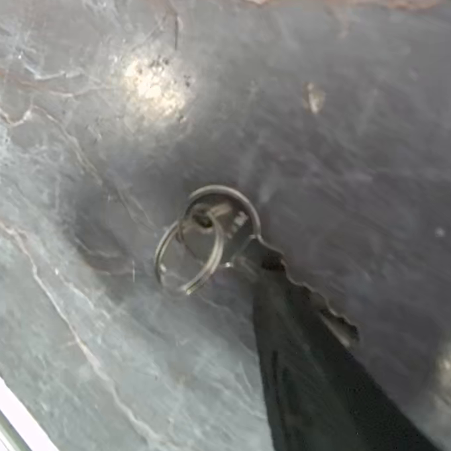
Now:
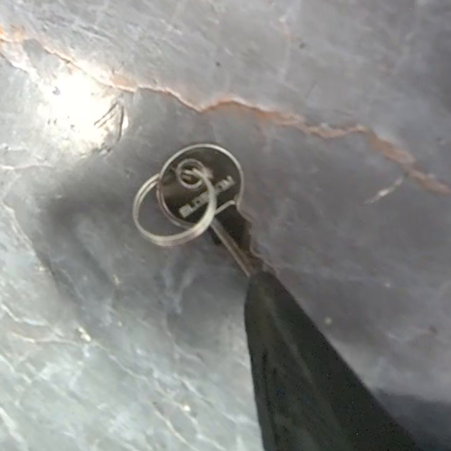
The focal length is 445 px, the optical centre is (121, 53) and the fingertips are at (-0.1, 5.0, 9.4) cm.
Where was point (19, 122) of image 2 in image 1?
[74, 46]
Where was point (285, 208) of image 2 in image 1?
[373, 101]
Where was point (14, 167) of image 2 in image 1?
[74, 94]
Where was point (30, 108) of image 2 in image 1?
[83, 31]
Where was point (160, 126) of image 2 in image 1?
[218, 27]
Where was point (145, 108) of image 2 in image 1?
[200, 10]
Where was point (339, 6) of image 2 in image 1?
out of view
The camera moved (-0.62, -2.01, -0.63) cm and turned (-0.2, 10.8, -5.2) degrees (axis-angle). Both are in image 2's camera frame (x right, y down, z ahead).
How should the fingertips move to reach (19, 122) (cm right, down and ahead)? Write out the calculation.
Match in image 1: (74, 46)
Lens distortion: small
Without the rotation = (74, 46) rotated by (0.2, -10.8, 5.2) degrees = (-13, 36)
Disparity in y = 36 - 122 = -86 px
Pixels from centre = 36 - 53 = -17 px
Depth = (focal length · move down - pixels from centre · move ahead) / disparity = (445 · (-2.01) - (-17) · (-0.63)) / (-86) = (-894.45 - 10.71) / (-86) = -905.16 / (-86) = 10.5 cm
Right of the camera = (x - centre x) · depth / focal length = (19 - 121) · 10.5 / 445 = -2.4 cm
Down from the camera = (y - centre y) · depth / focal length = (122 - 53) · 10.5 / 445 = 1.6 cm
From the fingertips = (right, down, depth) - fingertips = (-2.4, 1.6, 10.5) - (-0.1, 5.0, 9.4) = (-2.3, -3.4, 1.1) cm
Is that point where the fingertips would close? no
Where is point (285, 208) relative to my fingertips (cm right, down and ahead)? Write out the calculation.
Match in image 1: (373, 101)
Lens distortion: small, but non-square pixels can throw off triangulation
Depth by eye ≈ 9.8 cm
Right of the camera ≈ 3.6 cm
Down from the camera ≈ 3.2 cm
From the fingertips = (right, down, depth) - fingertips = (3.6, 3.2, 9.8) - (-0.1, 5.0, 9.4) = (3.7, -1.8, 0.4) cm
Is that point where the fingertips would close? maybe
